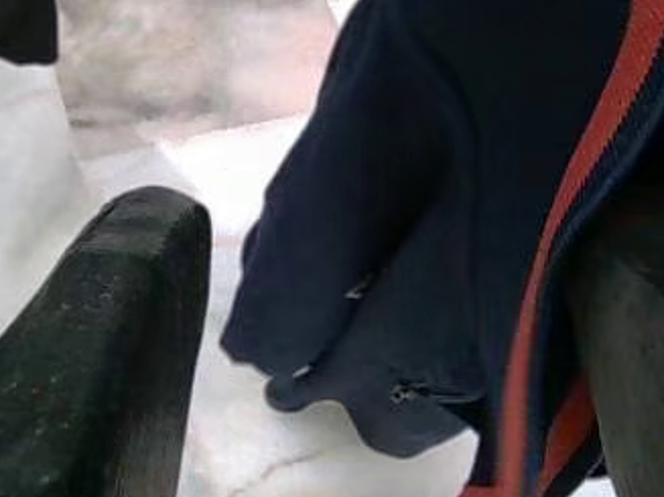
Prompt: Identify the one closer to the camera: the point at (x=283, y=459) or the point at (x=163, y=485).
Response: the point at (x=163, y=485)

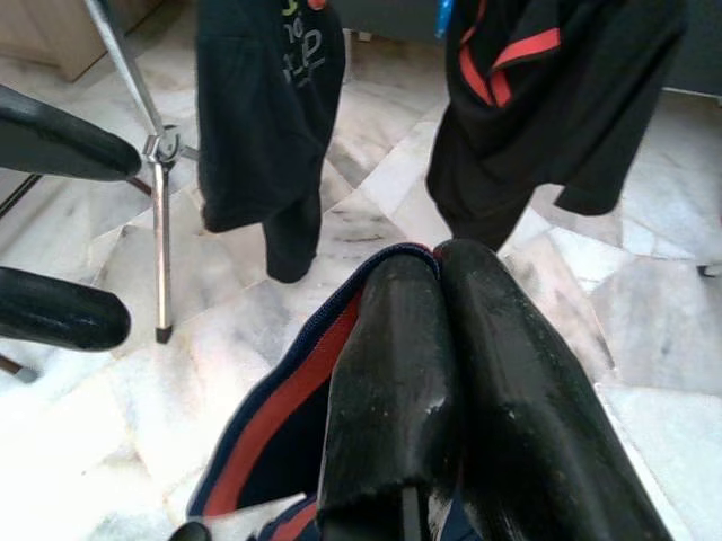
Prompt: Identify the one closer to the camera: the point at (x=539, y=327) or the point at (x=184, y=468).
Response: the point at (x=539, y=327)

